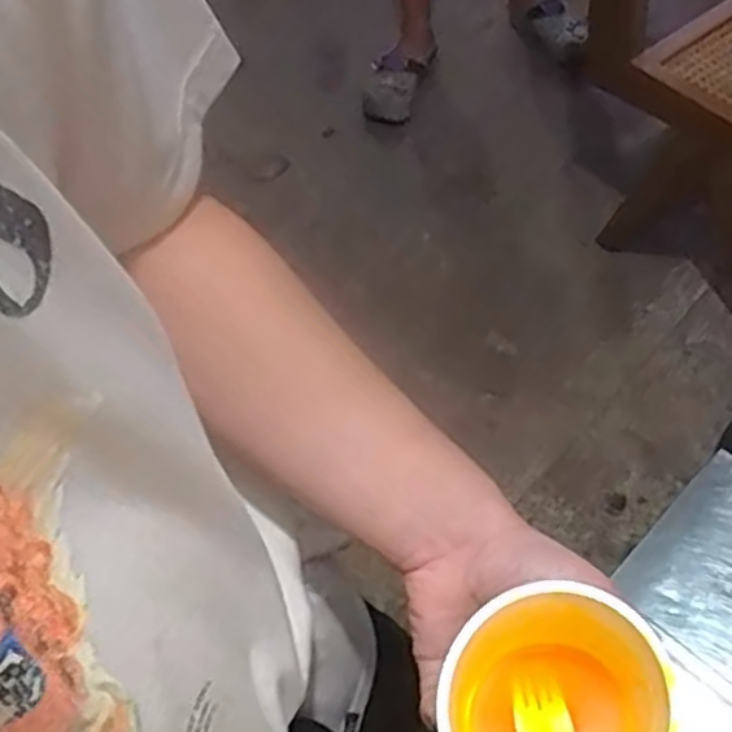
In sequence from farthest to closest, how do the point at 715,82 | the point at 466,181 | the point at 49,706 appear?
the point at 466,181, the point at 715,82, the point at 49,706

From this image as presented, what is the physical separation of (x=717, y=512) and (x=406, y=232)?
1.316 meters

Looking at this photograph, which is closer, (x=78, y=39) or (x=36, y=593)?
(x=36, y=593)

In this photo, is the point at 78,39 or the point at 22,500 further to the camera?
the point at 78,39

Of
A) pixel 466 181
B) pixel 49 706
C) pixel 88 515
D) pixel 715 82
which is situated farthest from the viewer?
pixel 466 181

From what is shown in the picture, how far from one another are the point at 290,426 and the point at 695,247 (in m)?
1.366

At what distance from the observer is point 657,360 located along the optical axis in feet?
4.899

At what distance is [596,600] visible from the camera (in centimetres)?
33.6

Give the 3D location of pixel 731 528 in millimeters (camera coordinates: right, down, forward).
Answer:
(239, 106, 510)

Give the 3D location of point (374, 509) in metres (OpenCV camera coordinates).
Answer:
(0.007, 0.067, 0.398)

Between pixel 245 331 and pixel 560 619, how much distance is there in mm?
198

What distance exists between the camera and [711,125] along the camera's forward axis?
122.1 cm

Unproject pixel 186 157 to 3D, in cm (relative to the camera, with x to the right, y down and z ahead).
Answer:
(-7.4, -9.1, 38.4)

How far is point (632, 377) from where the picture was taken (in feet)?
4.886

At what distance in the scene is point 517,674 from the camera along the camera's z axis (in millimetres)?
392

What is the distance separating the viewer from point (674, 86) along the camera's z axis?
1242 mm

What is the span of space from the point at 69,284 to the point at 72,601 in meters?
0.095

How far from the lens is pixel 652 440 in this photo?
140.4 cm

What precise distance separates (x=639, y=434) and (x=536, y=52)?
1.052 metres

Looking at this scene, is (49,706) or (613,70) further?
(613,70)

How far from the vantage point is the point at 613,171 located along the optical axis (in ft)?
5.689

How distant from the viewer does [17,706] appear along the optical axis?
24.6 centimetres

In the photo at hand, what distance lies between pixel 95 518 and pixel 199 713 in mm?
88
